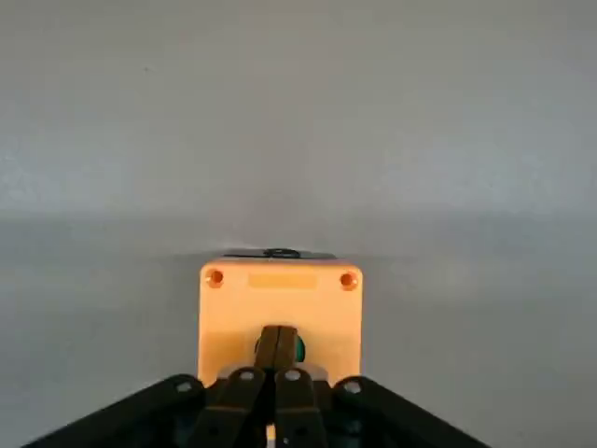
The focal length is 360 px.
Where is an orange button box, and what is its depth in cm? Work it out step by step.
Position in the image: (280, 299)
Edge pixels: (199, 316), (361, 316)
Size in the image = 361 - 199 = 162 px
True size ~ 7.6 cm
Distance from the camera = focal length * true size / size in the image = 360 * 7.6 / 162 = 16.9 cm
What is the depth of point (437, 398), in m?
0.239
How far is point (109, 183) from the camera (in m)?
0.221
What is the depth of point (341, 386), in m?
0.107
